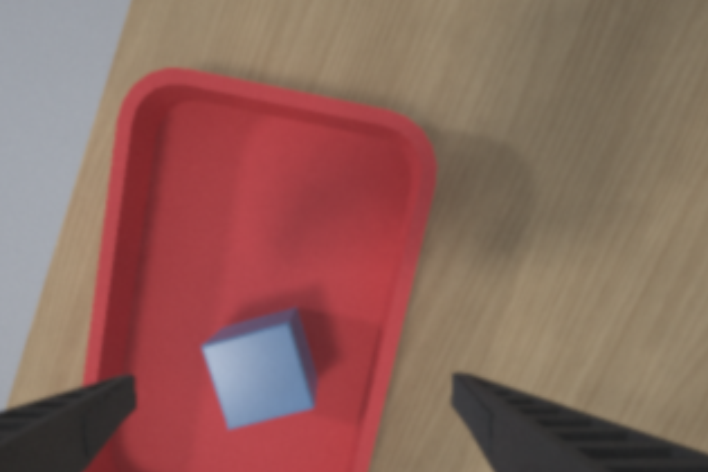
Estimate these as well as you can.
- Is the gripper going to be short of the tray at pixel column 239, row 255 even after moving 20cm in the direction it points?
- nope
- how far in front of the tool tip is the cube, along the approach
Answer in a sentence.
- Measured along the approach axis, the fingertips are short of the cube by 6.2cm.
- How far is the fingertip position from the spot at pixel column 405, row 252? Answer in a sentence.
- Distance from the claw tips to the spot at pixel column 405, row 252 is estimated at 9.3cm.
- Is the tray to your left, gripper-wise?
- yep
